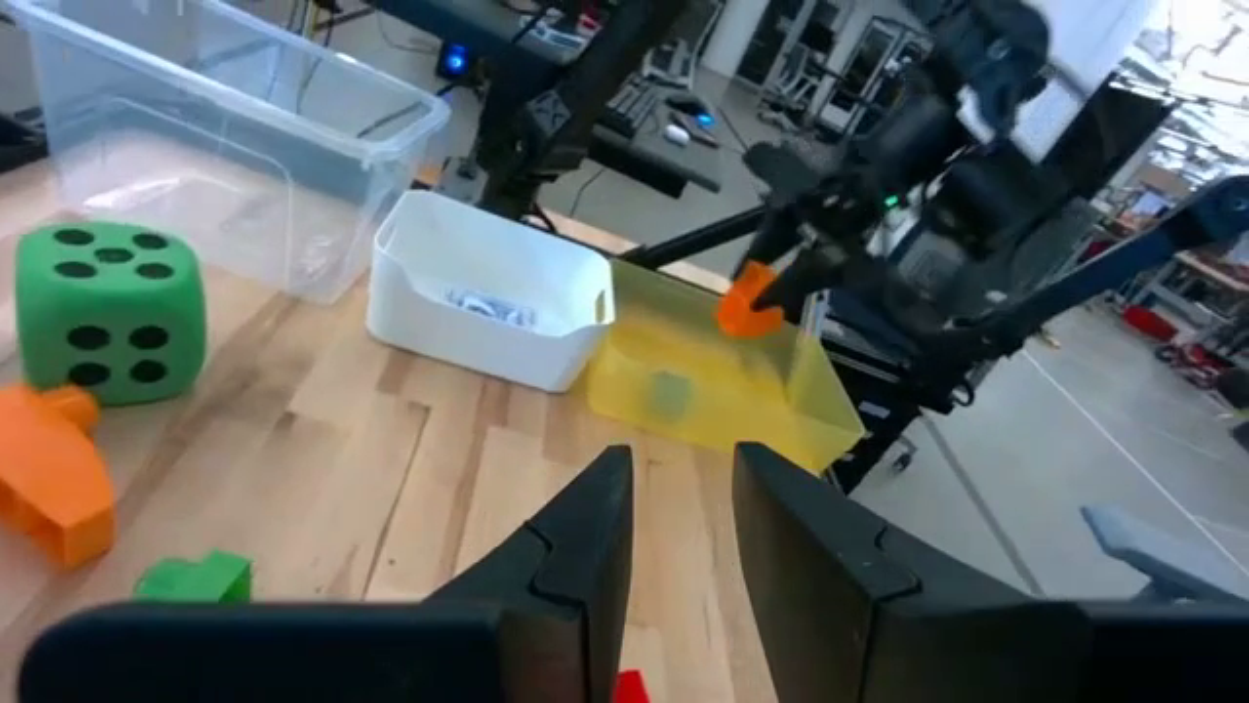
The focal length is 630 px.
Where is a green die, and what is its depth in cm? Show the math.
Location: (110, 284)
Edges: (111, 225), (111, 405)
Apparent span = 405 − 225 = 180 px
Actual span ≈ 10.3 cm
Depth = focal length × actual span ÷ apparent span = 630 × 10.3 ÷ 180 = 36.0 cm
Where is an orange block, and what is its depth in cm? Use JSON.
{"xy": [53, 477], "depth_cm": 28.7}
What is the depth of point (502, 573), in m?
0.063
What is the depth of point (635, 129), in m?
1.151
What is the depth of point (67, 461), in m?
0.295
